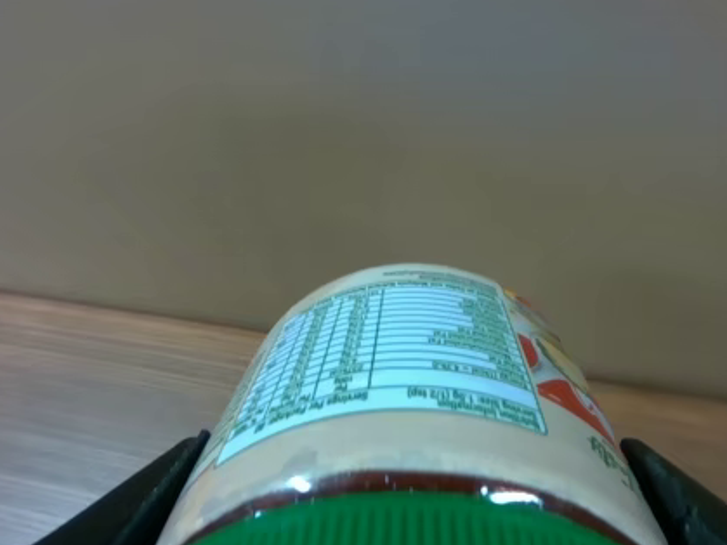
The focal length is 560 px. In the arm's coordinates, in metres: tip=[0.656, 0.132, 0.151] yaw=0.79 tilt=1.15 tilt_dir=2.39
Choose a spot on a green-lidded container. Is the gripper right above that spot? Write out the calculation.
Green-lidded container: pixel (410, 455)
Where the gripper would land: (413, 467)
Offset right in the image ≈ 0.002 m
Offset up in the image ≈ -0.012 m (measured in the arm's xy plane; from this camera angle, the point appears above the landing spot)
Image right, in the arm's axes = (cos(yaw), sin(yaw)) = (cos(0.79), sin(0.79)) = (0.704, 0.710)
Image up, in the arm's axes = (-sin(yaw), cos(yaw)) = (-0.710, 0.704)
Move = offset right × image right + offset up × image up = 0.002 × (0.704, 0.710) + (-0.012) × (-0.710, 0.704) = (0.010, -0.007) m
Goal = tip + move = (0.656, 0.132) + (0.010, -0.007) = (0.666, 0.125) m
Length of the move = √(0.010² + (-0.007)²) = 0.012 m
Lined up (within 0.02 m)? 0.012 < 0.02, so yes
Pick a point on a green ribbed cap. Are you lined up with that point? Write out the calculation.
Green ribbed cap: pixel (382, 531)
Where the gripper would land: (413, 467)
Offset right in the image ≈ -0.001 m
Offset up in the image ≈ -0.021 m
Image right, in the arm's axes = (cos(yaw), sin(yaw)) = (cos(0.79), sin(0.79)) = (0.704, 0.710)
Image up, in the arm's axes = (-sin(yaw), cos(yaw)) = (-0.710, 0.704)
Move = offset right × image right + offset up × image up = -0.001 × (0.704, 0.710) + (-0.021) × (-0.710, 0.704) = (0.014, -0.015) m
Goal = tip + move = (0.656, 0.132) + (0.014, -0.015) = (0.670, 0.117) m
Length of the move = √(0.014² + (-0.015)²) = 0.021 m
Lined up (within 0.02 m)? 0.021 ≥ 0.02, so no
